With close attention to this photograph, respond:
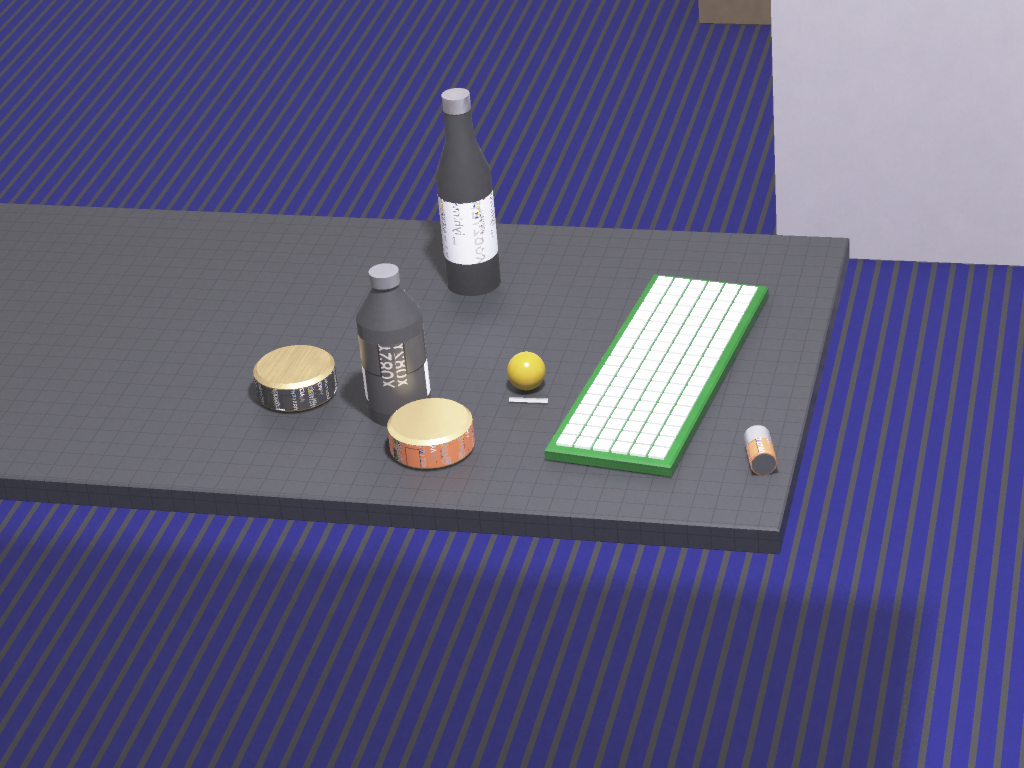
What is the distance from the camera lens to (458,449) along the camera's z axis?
2.492 metres

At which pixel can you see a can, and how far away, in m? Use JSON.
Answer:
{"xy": [295, 378], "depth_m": 2.596}

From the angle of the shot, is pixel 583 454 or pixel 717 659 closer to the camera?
pixel 583 454

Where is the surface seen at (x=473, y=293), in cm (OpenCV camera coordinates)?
(-4.2, -10.0, 278.2)

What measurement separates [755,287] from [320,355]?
0.475 metres

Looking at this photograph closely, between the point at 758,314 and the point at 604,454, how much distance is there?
1.049ft

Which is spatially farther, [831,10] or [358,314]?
[831,10]

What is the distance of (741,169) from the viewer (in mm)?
5023

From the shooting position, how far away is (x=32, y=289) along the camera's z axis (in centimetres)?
287.5

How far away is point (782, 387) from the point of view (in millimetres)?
2575

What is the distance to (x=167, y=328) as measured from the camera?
2775mm

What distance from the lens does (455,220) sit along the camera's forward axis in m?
2.736

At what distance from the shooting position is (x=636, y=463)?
2456 millimetres

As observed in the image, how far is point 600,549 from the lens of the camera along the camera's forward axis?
3964 mm

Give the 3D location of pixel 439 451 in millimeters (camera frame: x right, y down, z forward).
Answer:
(-71, 66, 2482)

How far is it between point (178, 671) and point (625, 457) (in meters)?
1.498

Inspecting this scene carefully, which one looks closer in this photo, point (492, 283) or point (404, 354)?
point (404, 354)

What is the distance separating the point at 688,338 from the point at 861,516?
1.419 metres
